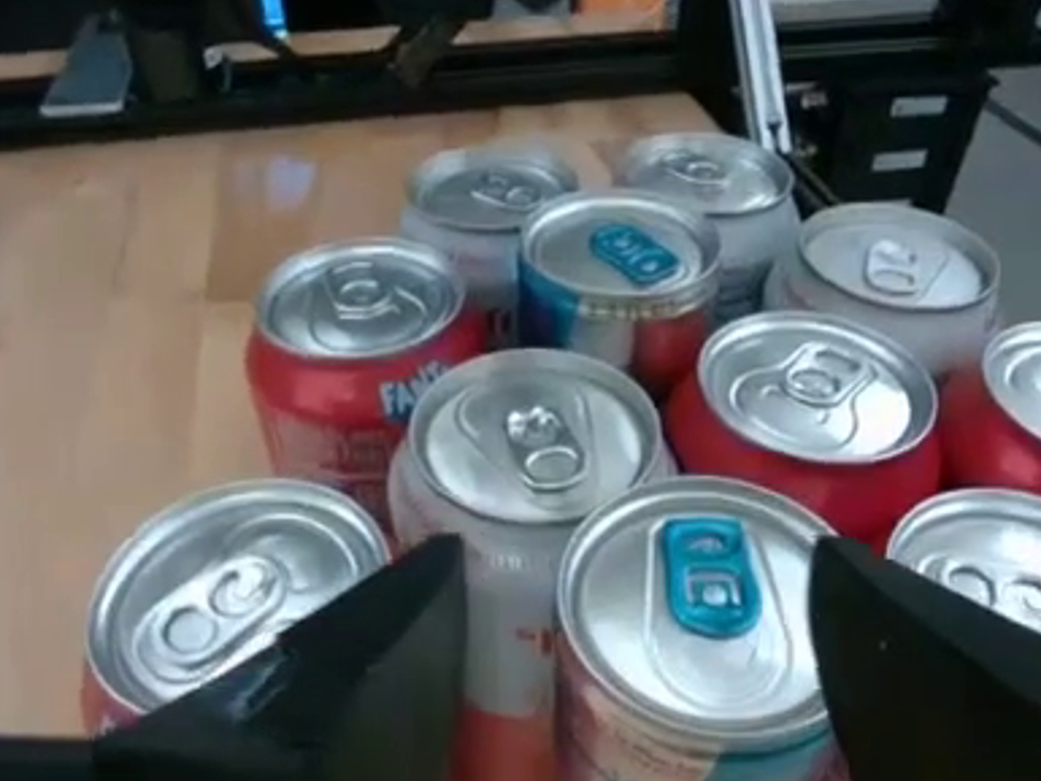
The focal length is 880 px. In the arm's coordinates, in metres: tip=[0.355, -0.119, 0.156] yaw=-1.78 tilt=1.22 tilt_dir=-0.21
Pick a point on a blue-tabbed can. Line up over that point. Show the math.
Blue-tabbed can: pixel (701, 606)
Where the gripper would land: (596, 748)
Offset right in the image ≈ 0.017 m
Offset up in the image ≈ 0.020 m
Image right, in the arm's axes = (cos(yaw), sin(yaw)) = (cos(-1.78), sin(-1.78)) = (-0.208, -0.978)
Image up, in the arm's axes = (-sin(yaw), cos(yaw)) = (0.978, -0.208)
Move = offset right × image right + offset up × image up = 0.017 × (-0.208, -0.978) + 0.020 × (0.978, -0.208) = (0.016, -0.021) m
Goal = tip + move = (0.355, -0.119) + (0.016, -0.021) = (0.371, -0.140) m
Length of the move = √(0.016² + (-0.021)²) = 0.026 m
Lined up before the move (within 0.02 m)? 0.026 ≥ 0.02, so no
